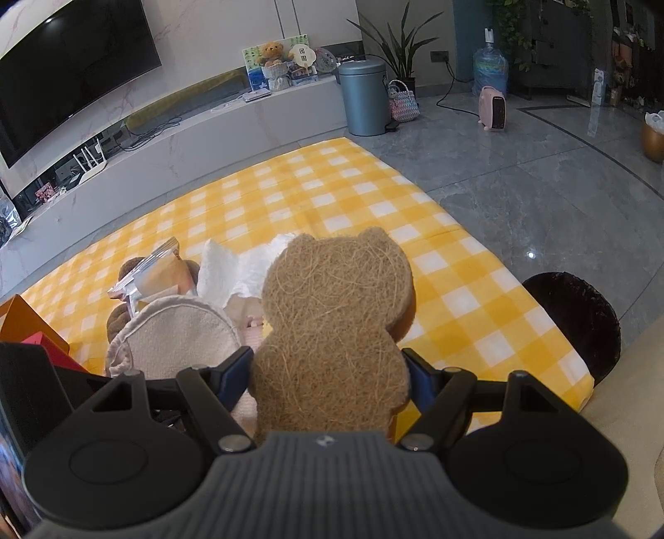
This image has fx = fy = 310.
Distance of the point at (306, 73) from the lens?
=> About 154.3 centimeters.
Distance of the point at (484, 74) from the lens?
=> About 184.1 centimeters.
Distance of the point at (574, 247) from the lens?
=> About 85.2 centimeters.
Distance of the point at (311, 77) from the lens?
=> About 155.6 centimeters.
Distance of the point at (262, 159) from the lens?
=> About 161.4 centimeters.
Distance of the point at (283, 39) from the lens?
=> About 143.5 centimeters.
